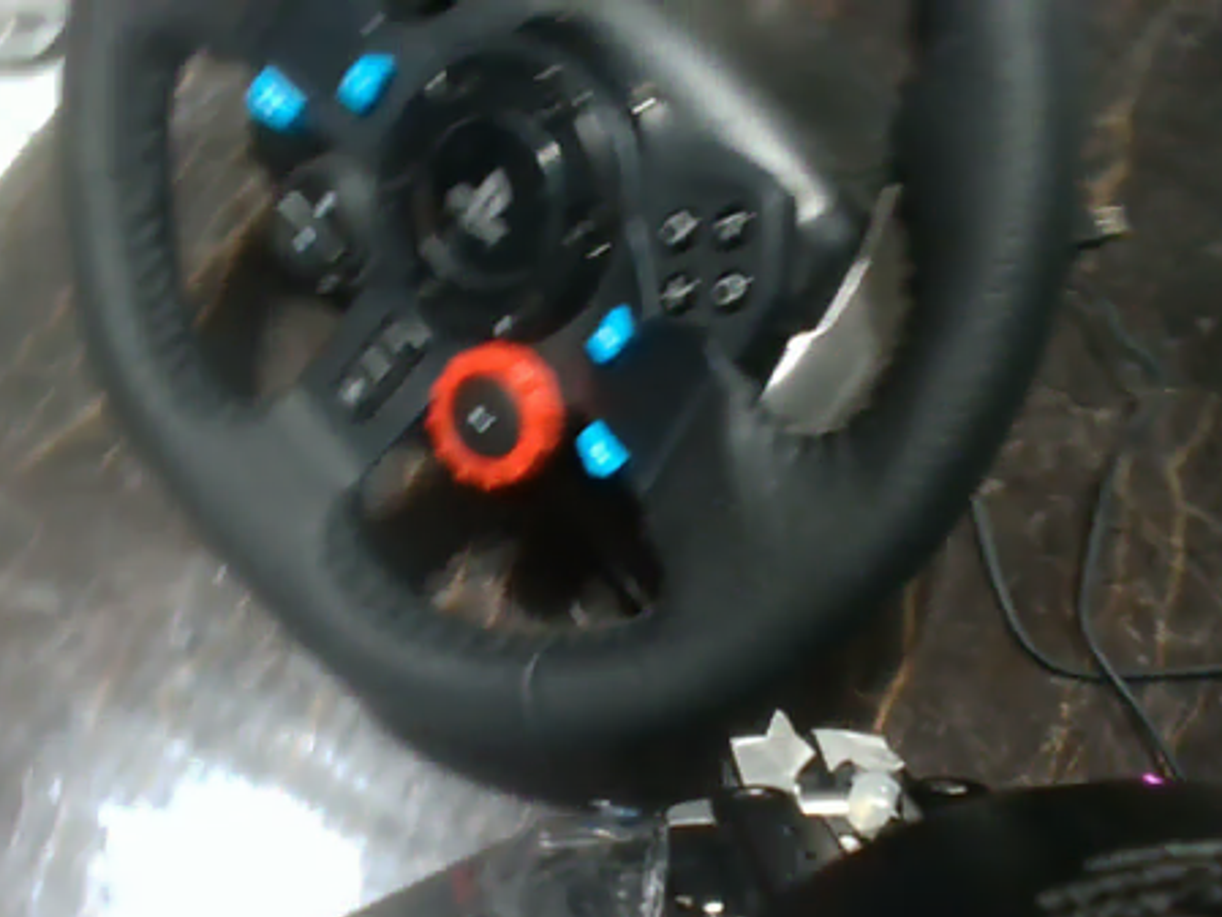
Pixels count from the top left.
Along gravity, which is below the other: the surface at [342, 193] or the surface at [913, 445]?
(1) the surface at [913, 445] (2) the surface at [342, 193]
(2) the surface at [342, 193]

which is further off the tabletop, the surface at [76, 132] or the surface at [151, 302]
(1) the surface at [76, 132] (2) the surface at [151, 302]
(1) the surface at [76, 132]

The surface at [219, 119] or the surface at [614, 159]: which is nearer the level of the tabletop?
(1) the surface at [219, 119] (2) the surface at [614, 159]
(1) the surface at [219, 119]

